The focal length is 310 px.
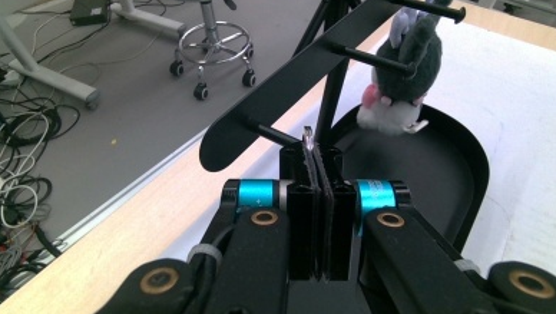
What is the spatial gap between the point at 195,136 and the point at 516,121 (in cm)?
105.8

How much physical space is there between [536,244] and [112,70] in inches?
65.59

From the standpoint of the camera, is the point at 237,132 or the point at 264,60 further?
the point at 264,60

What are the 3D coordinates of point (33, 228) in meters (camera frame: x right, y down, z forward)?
(-0.804, 0.236, 1.018)

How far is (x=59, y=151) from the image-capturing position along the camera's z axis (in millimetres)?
1203

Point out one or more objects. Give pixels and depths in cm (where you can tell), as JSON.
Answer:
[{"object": "end peg", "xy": [271, 134], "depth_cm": 12.3}, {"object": "small silver clip", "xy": [307, 135]}]

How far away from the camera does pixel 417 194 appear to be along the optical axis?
1.033 ft

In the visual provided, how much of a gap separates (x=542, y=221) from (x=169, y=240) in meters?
0.360

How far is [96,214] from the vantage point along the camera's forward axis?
40.89 inches

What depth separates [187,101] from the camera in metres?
1.358

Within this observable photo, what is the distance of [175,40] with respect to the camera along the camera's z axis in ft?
5.364

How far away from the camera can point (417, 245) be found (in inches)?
2.46

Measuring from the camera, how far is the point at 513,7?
1.821 metres

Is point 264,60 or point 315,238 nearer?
point 315,238

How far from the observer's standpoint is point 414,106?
284mm

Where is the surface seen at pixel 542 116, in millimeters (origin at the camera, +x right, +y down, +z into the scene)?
(326, -50, 380)

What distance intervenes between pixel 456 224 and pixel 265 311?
30.3 centimetres

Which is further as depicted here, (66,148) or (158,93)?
(158,93)
